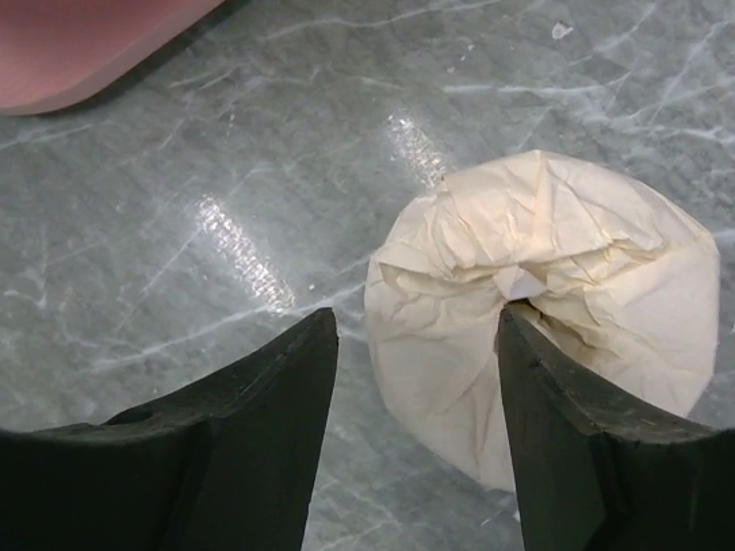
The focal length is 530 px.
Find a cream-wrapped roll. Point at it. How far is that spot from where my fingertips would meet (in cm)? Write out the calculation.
Where the fingertips would meet: at (414, 322), depth ≈ 14.9 cm
Cream-wrapped roll: at (615, 267), depth ≈ 16.0 cm
Forward = object depth − fingertip depth = 16.0 − 14.9 = 1.1 cm
Right of the fingertips ≈ 6.0 cm
Down from the fingertips ≈ -1.5 cm
Distance = √(forward² + right² + down²) = √(1.1² + 6.0² + (-1.5)²) = 6.3 cm
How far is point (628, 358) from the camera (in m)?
0.16
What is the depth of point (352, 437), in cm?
28.6
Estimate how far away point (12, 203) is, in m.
0.29
